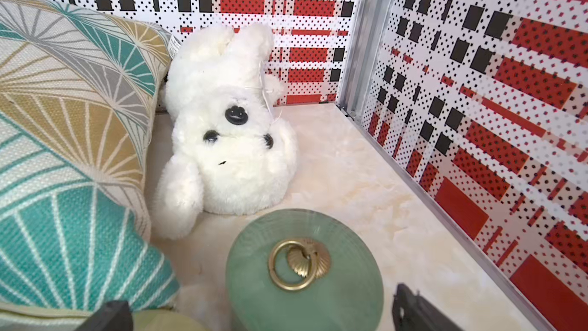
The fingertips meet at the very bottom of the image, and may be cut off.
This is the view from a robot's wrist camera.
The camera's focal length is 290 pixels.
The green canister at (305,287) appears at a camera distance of 14 cm.
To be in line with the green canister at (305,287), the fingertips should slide 2 cm right.
